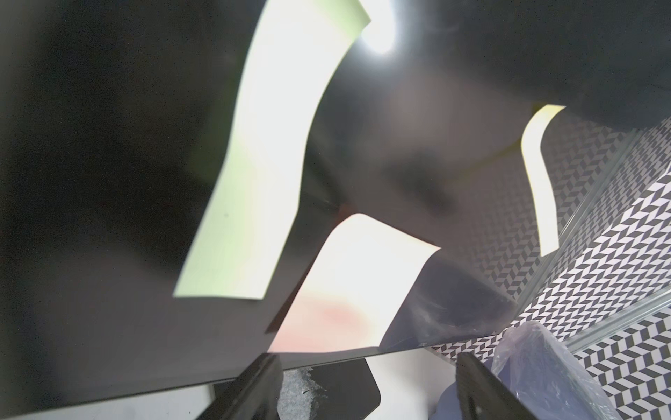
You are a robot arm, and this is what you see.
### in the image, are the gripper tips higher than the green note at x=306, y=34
no

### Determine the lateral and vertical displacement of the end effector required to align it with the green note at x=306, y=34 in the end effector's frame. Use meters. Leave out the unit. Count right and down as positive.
(-0.011, -0.100)

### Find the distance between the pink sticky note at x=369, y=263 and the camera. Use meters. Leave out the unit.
0.120

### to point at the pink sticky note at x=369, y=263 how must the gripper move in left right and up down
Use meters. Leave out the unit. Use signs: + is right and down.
(0.010, -0.015)

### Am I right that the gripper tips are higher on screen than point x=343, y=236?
no

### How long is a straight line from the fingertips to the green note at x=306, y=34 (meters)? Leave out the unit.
0.102

